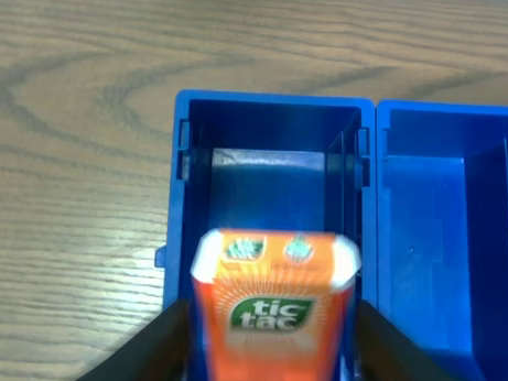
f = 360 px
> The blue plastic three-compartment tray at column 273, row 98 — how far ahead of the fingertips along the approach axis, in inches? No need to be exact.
about 4 inches
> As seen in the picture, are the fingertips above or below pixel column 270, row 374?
above
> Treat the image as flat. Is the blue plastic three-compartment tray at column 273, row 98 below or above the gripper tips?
above
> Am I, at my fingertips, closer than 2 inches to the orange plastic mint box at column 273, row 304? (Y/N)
Y
